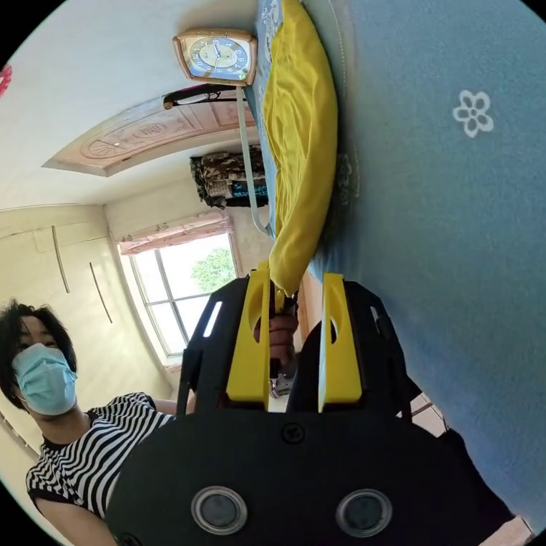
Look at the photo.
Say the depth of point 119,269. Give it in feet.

Approx. 10.7 feet

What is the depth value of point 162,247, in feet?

Approx. 10.3 feet

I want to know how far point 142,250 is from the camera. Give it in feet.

Approx. 10.2 feet

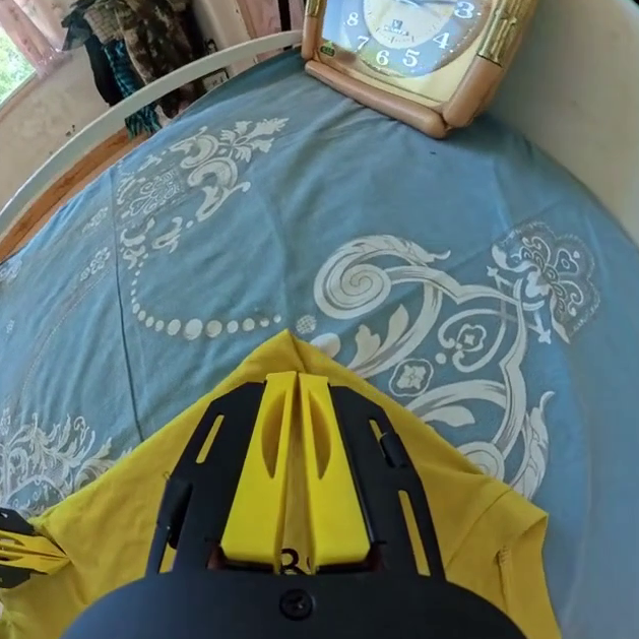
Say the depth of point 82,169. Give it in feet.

Approx. 5.9 feet

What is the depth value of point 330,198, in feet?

Approx. 0.9 feet

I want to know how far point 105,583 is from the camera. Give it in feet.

Approx. 0.4 feet

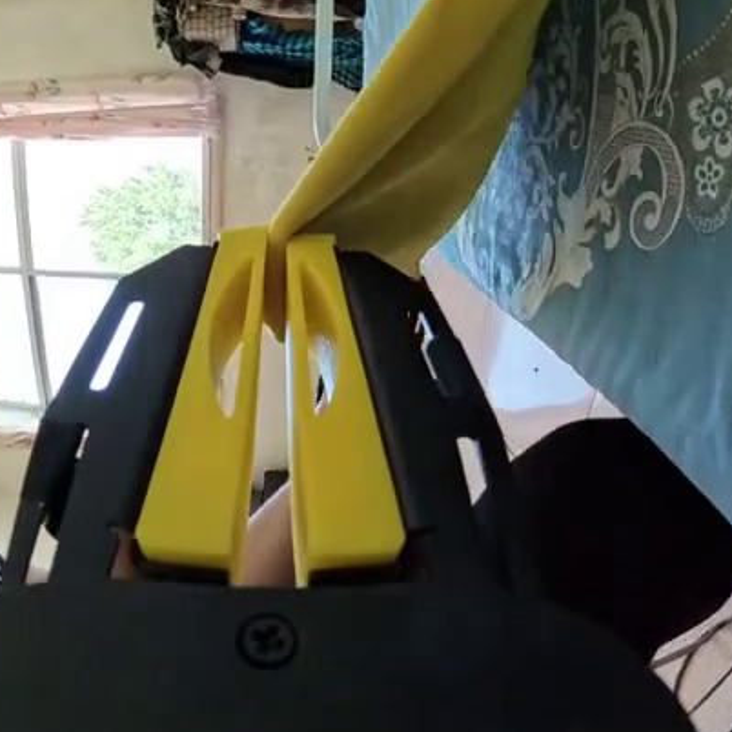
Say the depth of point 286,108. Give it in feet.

Approx. 9.3 feet

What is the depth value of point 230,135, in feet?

Approx. 9.4 feet

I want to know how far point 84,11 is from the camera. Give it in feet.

Approx. 7.4 feet

